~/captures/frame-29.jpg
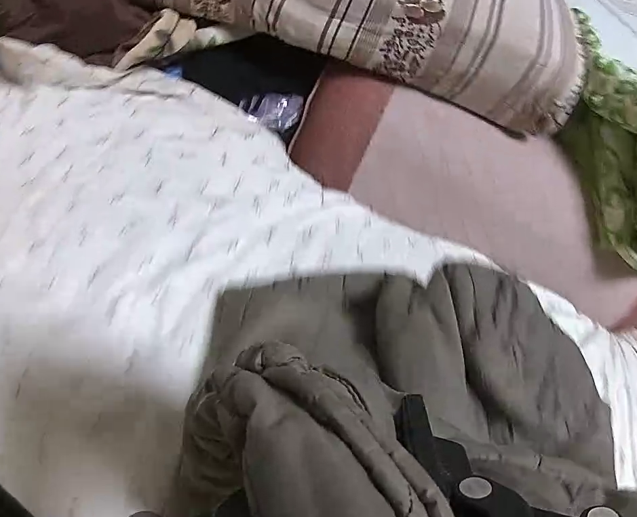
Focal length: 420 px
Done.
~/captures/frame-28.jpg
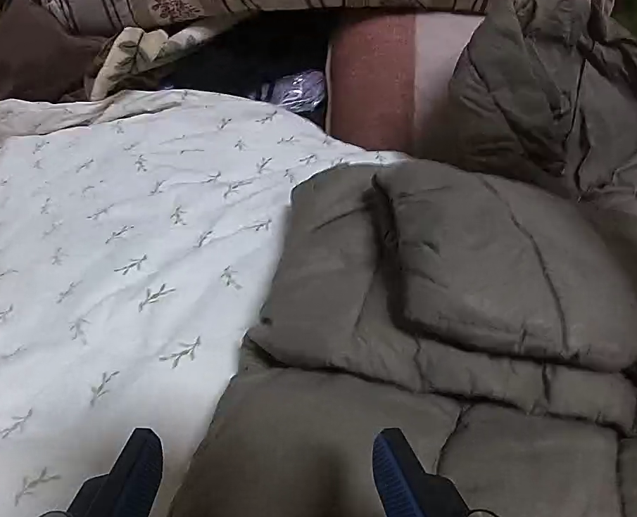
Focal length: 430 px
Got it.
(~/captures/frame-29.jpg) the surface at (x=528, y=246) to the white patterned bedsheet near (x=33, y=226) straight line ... 70.2 centimeters
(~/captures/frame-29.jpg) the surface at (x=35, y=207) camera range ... 38.4 centimeters
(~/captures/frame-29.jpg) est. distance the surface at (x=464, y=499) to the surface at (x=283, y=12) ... 58.8 centimeters
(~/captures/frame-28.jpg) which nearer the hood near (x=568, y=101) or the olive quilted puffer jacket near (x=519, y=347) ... The olive quilted puffer jacket
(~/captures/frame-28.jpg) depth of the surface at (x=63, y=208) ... 35.9 centimeters
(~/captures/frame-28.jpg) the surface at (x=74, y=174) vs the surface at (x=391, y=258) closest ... The surface at (x=391, y=258)
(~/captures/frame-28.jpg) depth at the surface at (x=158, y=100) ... 50.4 centimeters
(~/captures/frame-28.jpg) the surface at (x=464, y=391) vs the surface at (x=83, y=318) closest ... The surface at (x=464, y=391)
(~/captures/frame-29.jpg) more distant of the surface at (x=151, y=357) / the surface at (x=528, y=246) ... The surface at (x=528, y=246)
